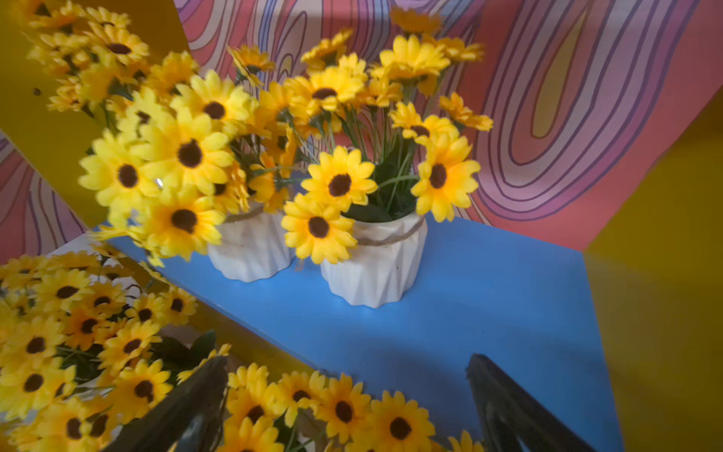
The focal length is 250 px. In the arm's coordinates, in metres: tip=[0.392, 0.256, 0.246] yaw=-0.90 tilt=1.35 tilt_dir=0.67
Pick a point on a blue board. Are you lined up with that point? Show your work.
Blue board: at (498, 298)
Going straight down, the gripper lands at: (350, 438)
Gap right in the image ≈ 0.127 m
Gap up in the image ≈ 0.091 m
Image right, in the arm's axes = (cos(yaw), sin(yaw)) = (cos(-0.90), sin(-0.90)) = (0.622, -0.783)
Image up, in the arm's axes = (-sin(yaw), cos(yaw)) = (0.783, 0.622)
Move = gap right × image right + gap up × image up = 0.127 × (0.622, -0.783) + 0.091 × (0.783, 0.622) = (0.150, -0.043) m
New position = tip + move = (0.392, 0.256) + (0.150, -0.043) = (0.542, 0.213) m
Length of the move = √(0.150² + (-0.043)²) = 0.156 m
Lined up (within 0.02 m)? 0.156 ≥ 0.02, so no
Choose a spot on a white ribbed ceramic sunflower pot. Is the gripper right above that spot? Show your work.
White ribbed ceramic sunflower pot: at (370, 280)
Going straight down, the gripper lands at: (350, 438)
Gap right in the image ≈ 0.015 m
Gap up in the image ≈ 0.083 m
Image right, in the arm's axes = (cos(yaw), sin(yaw)) = (cos(-0.90), sin(-0.90)) = (0.622, -0.783)
Image up, in the arm's axes = (-sin(yaw), cos(yaw)) = (0.783, 0.622)
Move = gap right × image right + gap up × image up = 0.015 × (0.622, -0.783) + 0.083 × (0.783, 0.622) = (0.074, 0.040) m
New position = tip + move = (0.392, 0.256) + (0.074, 0.040) = (0.466, 0.296) m
Length of the move = √(0.074² + 0.040²) = 0.084 m
Lined up (within 0.02 m)? 0.084 ≥ 0.02, so no
